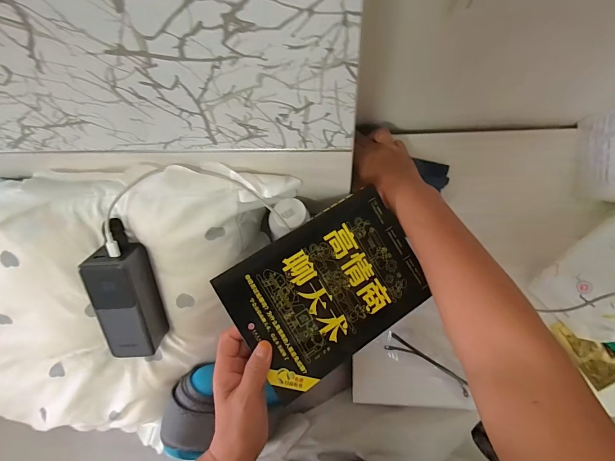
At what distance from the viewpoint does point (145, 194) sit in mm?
369

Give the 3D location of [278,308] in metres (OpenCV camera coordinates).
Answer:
(-0.030, 0.080, 0.345)

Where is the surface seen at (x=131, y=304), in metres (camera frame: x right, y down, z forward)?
(-0.194, 0.082, 0.370)

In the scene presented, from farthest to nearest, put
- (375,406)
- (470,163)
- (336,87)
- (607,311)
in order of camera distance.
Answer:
(470,163) > (375,406) > (607,311) > (336,87)

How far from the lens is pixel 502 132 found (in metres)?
0.51

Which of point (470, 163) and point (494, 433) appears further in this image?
point (470, 163)

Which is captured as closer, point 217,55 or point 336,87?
point 217,55

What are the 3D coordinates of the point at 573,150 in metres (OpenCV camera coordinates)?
(0.375, -0.113, 0.474)

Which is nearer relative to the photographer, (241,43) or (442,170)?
(241,43)

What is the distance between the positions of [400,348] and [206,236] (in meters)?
0.29

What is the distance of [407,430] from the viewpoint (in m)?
0.47

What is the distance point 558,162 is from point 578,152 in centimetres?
2.5

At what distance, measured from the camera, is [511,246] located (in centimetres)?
53.8

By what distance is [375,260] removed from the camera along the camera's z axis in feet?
1.24

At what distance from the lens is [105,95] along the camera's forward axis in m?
0.23

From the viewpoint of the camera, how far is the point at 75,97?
238 millimetres

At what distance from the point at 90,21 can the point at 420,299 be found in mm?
363

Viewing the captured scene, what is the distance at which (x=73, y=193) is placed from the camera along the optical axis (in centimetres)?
37.4

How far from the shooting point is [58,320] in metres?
0.41

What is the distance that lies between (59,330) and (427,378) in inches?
19.20

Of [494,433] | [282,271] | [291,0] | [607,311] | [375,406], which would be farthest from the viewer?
[375,406]

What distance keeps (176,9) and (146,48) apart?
38 mm

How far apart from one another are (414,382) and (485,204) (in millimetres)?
300
